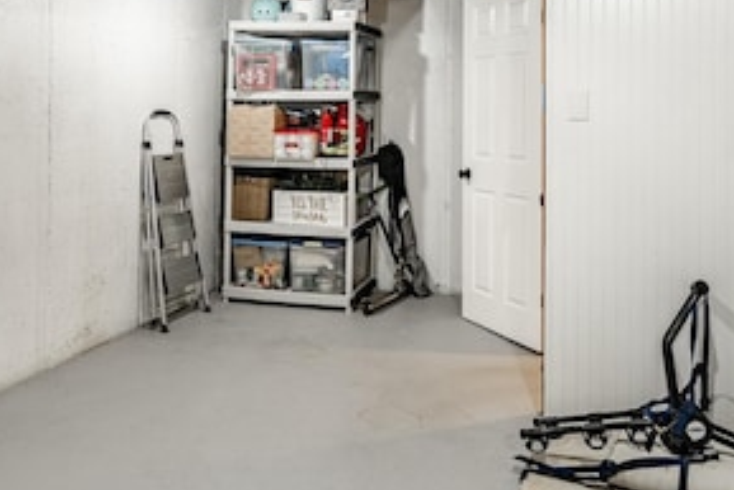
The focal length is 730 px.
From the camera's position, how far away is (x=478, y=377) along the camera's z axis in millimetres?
3867

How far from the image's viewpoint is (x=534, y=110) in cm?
420

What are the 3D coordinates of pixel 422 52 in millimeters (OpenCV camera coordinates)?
(424, -1482, 5370)

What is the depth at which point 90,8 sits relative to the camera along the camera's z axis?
3887 mm

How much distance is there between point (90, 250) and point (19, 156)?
0.77m

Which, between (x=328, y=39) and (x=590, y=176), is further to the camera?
(x=328, y=39)

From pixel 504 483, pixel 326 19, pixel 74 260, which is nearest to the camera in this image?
pixel 504 483

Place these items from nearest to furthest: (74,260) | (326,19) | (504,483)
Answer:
(504,483) → (74,260) → (326,19)

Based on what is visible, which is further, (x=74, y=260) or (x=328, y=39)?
(x=328, y=39)

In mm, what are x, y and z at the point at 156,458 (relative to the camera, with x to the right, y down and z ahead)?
(-813, 797, 2972)

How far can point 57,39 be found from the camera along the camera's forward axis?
12.1 feet

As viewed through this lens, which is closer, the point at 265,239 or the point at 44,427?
the point at 44,427

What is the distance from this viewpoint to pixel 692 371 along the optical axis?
2940 millimetres

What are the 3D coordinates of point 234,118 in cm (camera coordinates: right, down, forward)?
(-92, -91, 501)

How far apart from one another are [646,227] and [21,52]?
9.85 feet

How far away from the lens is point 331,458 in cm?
298

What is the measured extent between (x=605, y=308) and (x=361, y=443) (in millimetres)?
1152

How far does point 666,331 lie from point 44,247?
2970 millimetres

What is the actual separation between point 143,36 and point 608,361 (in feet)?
10.5

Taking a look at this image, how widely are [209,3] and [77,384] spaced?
108 inches

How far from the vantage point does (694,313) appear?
295cm

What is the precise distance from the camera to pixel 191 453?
9.89ft

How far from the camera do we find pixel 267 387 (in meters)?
3.68
